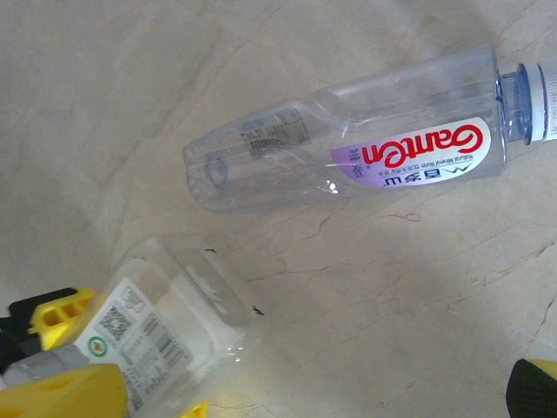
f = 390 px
vertical error from the gripper axis to the bottle at pixel (436, 120), wrist view	up by 4.6 cm
forward reach from the gripper tips to the bottle at pixel (436, 120)	9.0 cm
the white label at pixel (128, 333) along-axis distance ahead of gripper	7.5 cm
